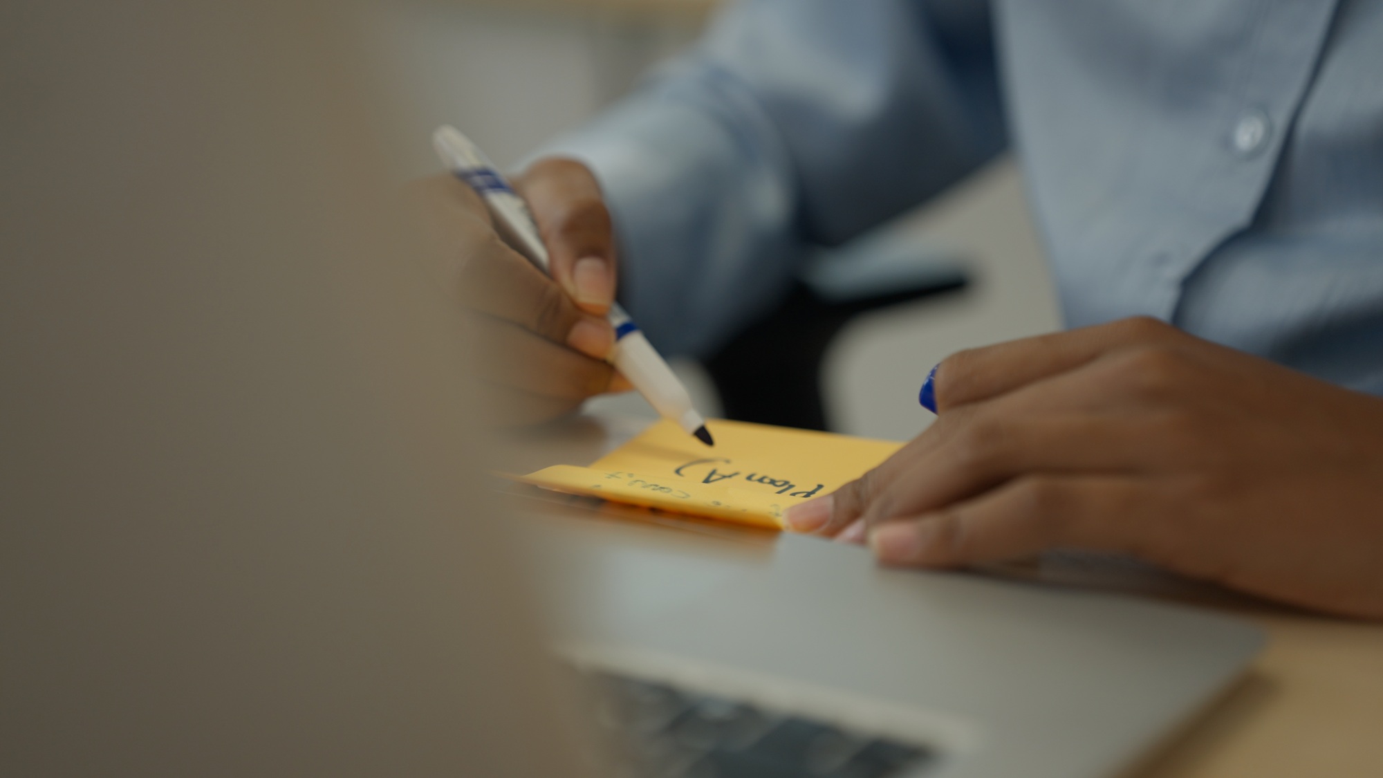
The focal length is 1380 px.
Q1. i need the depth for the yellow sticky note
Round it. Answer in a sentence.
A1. I'd estimate 35 cm.

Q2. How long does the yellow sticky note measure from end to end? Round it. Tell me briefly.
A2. About 9 cm.

